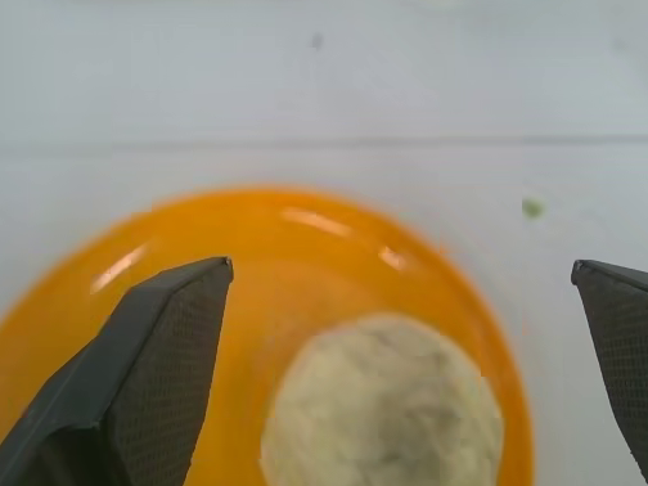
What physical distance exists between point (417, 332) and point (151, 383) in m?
0.15

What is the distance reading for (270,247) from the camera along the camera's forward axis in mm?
235

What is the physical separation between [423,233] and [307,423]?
11.6cm

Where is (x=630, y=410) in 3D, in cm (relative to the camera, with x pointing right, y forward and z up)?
(5.0, 8.0, -2.8)

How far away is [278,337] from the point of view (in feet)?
0.68

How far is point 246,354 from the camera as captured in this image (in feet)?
0.67

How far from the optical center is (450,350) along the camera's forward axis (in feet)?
0.63

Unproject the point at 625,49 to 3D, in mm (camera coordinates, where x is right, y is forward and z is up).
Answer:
(218, 347, 140)

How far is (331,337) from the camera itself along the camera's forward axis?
201mm

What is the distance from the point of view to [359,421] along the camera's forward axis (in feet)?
0.55

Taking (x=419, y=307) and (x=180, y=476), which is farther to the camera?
(x=419, y=307)

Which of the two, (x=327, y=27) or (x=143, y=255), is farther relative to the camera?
(x=327, y=27)

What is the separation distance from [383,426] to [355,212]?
0.344 feet

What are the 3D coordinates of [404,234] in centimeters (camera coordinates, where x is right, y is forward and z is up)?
(3.7, 23.0, 0.4)

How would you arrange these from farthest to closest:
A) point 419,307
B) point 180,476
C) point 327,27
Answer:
point 327,27 → point 419,307 → point 180,476

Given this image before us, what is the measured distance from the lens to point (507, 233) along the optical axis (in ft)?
0.82

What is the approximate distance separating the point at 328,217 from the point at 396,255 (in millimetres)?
37

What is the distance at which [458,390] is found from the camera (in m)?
0.18

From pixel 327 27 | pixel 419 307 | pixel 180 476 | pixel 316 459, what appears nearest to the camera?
pixel 180 476

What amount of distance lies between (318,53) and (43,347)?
0.764ft

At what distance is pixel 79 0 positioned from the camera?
0.35m

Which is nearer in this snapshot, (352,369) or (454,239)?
(352,369)

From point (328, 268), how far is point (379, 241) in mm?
27
